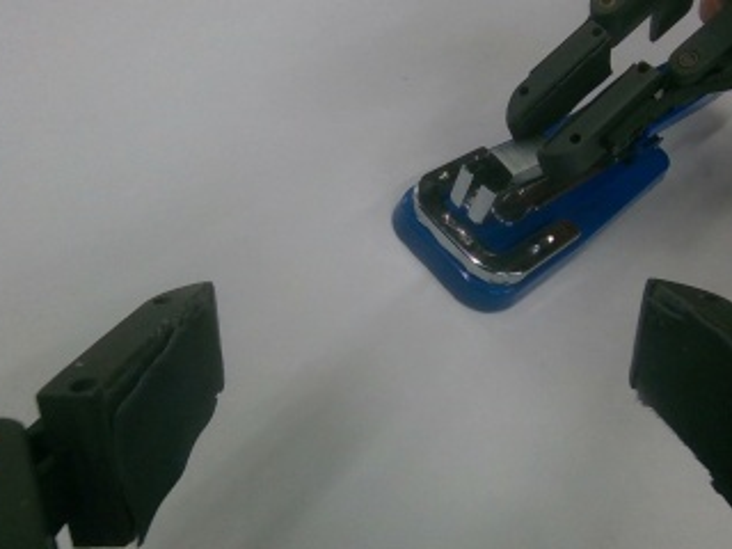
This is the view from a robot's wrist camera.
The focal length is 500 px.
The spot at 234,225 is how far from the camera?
18.1 centimetres
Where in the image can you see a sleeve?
not in view
